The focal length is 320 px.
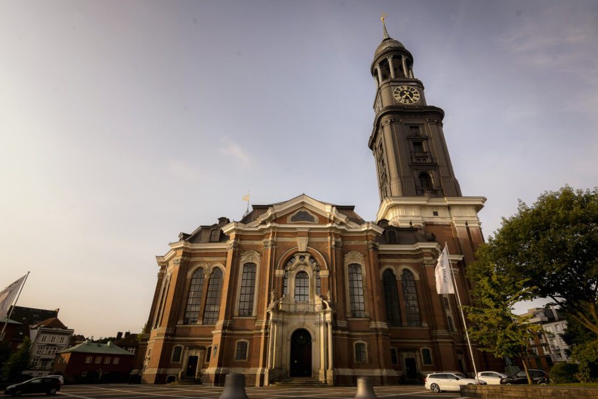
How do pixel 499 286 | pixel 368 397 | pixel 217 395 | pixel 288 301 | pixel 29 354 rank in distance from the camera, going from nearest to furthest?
pixel 368 397, pixel 217 395, pixel 499 286, pixel 288 301, pixel 29 354

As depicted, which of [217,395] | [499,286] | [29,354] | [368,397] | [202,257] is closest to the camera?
[368,397]

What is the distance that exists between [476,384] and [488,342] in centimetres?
697

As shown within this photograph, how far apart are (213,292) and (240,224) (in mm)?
7578

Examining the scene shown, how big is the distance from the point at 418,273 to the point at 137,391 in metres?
26.1

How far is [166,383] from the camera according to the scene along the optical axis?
93.4 ft

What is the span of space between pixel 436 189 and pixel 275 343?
3102 centimetres

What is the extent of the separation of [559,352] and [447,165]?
164ft

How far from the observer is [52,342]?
67253 mm

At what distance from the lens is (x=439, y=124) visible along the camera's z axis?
5031cm

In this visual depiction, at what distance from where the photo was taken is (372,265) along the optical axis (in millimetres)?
30278

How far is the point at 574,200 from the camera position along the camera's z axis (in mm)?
22611

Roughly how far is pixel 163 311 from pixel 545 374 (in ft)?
120

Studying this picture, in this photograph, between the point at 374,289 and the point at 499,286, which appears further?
the point at 374,289

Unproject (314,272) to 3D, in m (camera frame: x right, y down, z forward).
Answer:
(1.48, 6.85, 29.94)

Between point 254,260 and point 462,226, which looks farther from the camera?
point 462,226

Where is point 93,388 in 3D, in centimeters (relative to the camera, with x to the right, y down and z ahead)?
(-1652, 1527, 2614)

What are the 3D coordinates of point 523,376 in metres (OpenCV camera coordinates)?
(19.57, 15.46, 27.21)

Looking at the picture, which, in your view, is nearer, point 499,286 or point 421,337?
point 499,286

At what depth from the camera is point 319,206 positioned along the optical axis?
32.8 meters

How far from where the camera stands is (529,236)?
77.2 ft

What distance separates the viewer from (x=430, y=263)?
106 feet

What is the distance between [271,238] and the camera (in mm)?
31447
